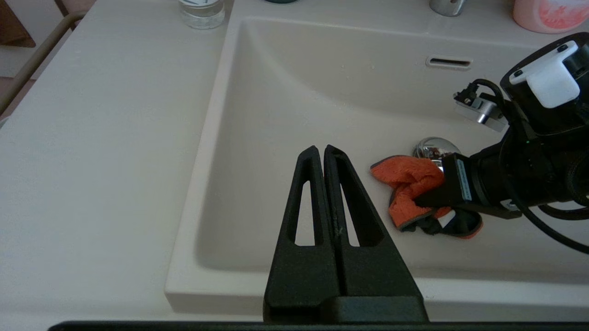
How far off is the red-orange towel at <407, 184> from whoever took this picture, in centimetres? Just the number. 38.5
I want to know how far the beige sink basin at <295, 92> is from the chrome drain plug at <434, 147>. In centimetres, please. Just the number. 22.1
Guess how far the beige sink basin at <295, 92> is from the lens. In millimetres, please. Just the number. 436
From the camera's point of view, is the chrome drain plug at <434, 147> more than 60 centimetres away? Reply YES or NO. NO
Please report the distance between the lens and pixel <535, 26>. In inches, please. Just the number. 16.3
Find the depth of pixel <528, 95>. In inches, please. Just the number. 9.3
